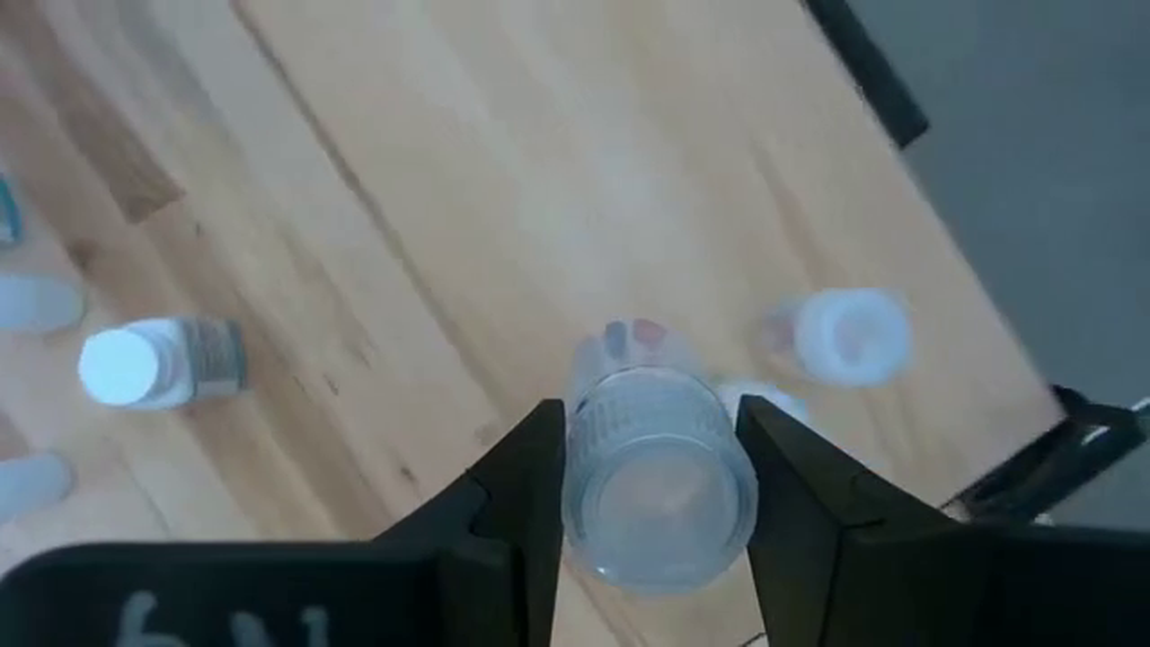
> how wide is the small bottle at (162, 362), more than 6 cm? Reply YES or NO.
NO.
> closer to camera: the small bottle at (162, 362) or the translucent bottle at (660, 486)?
translucent bottle
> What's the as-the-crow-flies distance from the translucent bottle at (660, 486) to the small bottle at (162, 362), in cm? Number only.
30.5
